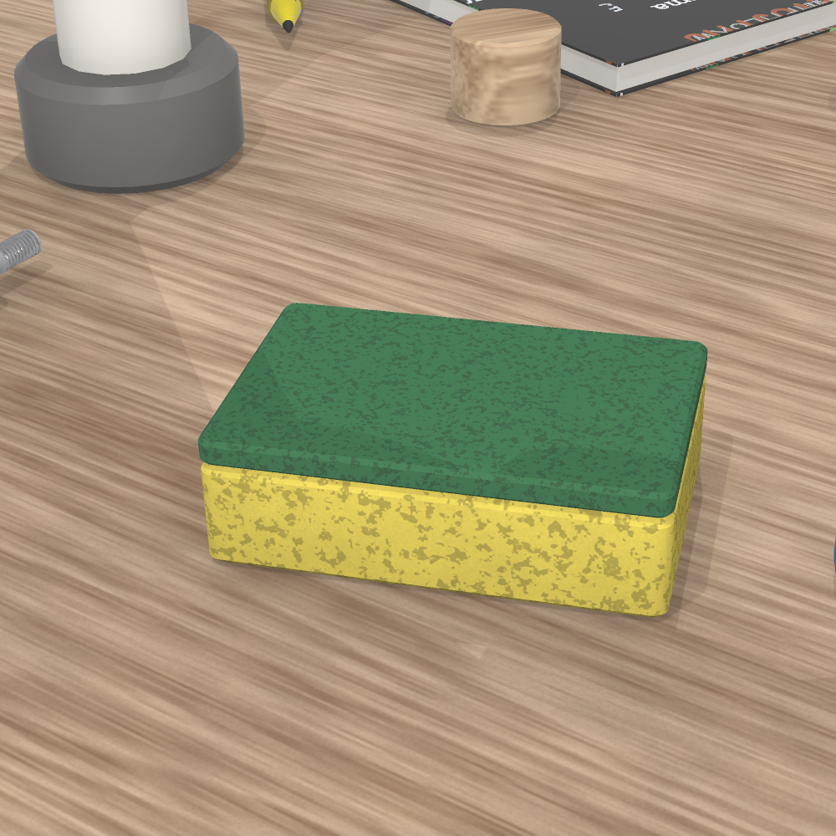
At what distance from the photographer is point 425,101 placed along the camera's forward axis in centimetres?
61.8

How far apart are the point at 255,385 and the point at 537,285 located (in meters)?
0.131

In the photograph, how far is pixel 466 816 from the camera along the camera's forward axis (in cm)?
32.0

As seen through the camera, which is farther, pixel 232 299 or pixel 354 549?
pixel 232 299

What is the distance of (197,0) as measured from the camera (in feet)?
2.357

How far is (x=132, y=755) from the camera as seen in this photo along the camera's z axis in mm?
336

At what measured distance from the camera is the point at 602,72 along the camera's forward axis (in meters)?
0.622

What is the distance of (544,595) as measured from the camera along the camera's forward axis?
0.369m

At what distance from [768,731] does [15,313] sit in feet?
0.819

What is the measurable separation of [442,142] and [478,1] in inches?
4.32

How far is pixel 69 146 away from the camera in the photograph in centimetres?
54.8

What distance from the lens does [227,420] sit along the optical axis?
37.8cm

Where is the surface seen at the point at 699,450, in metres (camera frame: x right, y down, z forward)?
(0.065, 0.007, 0.409)

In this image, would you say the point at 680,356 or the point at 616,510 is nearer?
the point at 616,510

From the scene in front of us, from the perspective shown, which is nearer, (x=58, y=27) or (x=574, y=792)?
(x=574, y=792)

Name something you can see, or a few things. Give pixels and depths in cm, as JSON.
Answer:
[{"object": "cylinder", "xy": [505, 67], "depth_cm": 58.5}]

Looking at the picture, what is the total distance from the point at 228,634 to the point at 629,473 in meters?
0.088

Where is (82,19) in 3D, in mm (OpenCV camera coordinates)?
(-102, -121, 541)
